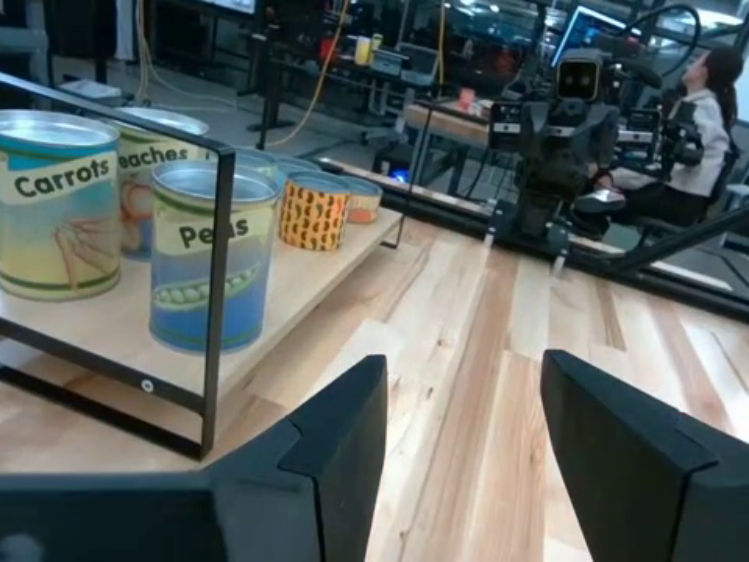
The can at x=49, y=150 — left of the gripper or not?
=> Yes
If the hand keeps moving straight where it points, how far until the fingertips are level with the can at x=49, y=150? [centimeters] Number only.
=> 18.5
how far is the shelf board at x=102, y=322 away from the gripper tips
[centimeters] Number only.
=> 28.1
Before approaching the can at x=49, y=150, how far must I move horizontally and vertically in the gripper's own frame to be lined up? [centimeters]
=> left: 21.2; up: 3.2
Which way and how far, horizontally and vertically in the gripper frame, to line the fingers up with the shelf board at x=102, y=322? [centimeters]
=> left: 20.2; down: 6.9
